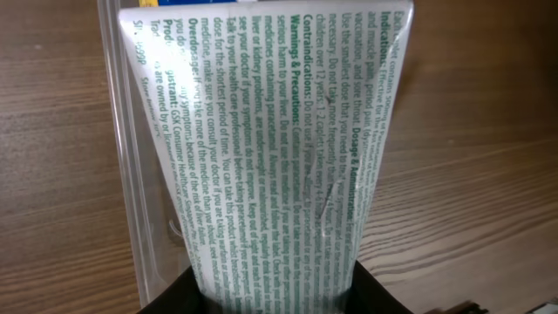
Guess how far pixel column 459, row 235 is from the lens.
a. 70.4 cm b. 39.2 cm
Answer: b.
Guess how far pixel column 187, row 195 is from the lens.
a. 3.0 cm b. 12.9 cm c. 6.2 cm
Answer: c.
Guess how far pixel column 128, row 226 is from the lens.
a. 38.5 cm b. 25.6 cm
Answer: b.
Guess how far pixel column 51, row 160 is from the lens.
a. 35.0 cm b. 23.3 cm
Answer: b.
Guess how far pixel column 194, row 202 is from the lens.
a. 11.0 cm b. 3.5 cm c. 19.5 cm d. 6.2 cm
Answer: d.
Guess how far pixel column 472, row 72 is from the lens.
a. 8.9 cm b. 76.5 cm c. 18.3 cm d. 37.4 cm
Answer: d.
